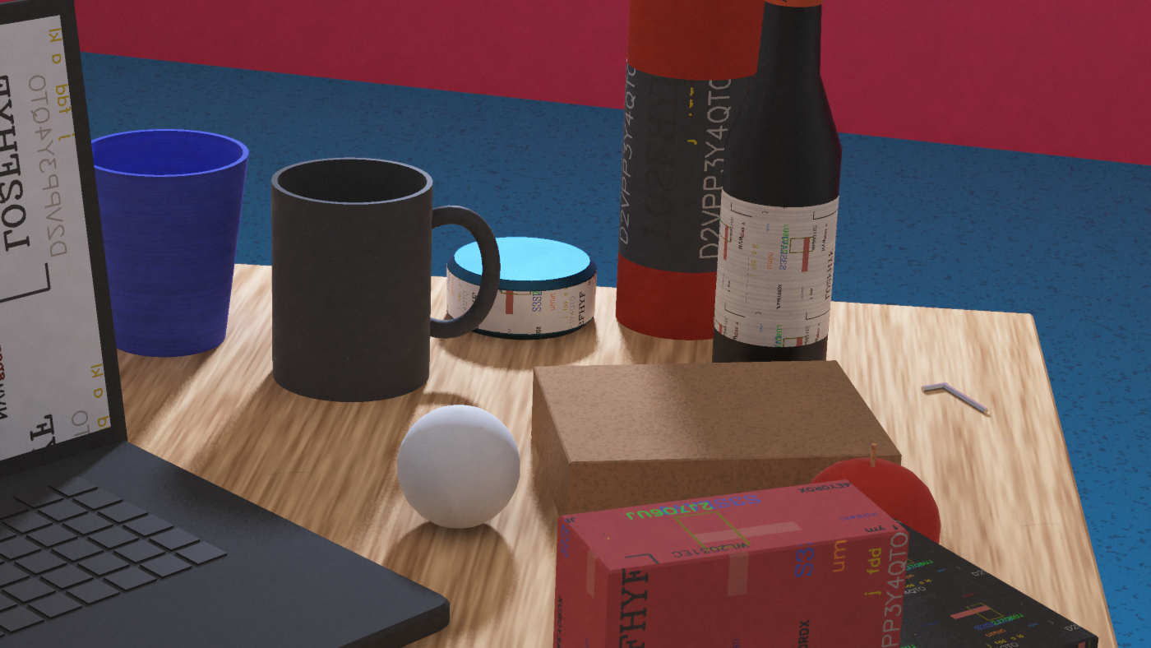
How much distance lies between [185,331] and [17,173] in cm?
21.5

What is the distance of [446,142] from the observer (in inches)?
173.06

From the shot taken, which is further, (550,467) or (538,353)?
(538,353)

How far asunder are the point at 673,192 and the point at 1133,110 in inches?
125.74

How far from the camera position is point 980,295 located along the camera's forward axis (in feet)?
12.210

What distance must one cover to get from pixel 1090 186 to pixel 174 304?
3.171 meters

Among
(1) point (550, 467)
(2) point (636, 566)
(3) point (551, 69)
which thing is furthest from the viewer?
(3) point (551, 69)

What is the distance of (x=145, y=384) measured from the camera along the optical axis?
4.259 ft

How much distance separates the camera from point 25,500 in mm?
1125

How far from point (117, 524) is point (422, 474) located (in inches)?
5.43

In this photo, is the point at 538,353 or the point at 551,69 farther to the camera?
the point at 551,69

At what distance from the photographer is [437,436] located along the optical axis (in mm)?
1118

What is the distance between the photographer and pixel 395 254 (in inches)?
49.84

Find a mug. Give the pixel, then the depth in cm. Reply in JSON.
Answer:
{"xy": [362, 278], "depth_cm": 126.3}

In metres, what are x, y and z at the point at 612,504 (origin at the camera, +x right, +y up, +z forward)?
(0.017, -0.083, 1.135)

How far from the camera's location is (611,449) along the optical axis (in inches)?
44.90

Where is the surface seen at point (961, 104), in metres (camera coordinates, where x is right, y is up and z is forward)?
(0.698, 0.397, 4.478)

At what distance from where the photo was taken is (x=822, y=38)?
4506 millimetres

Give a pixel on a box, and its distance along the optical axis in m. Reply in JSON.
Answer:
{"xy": [694, 429], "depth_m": 1.166}
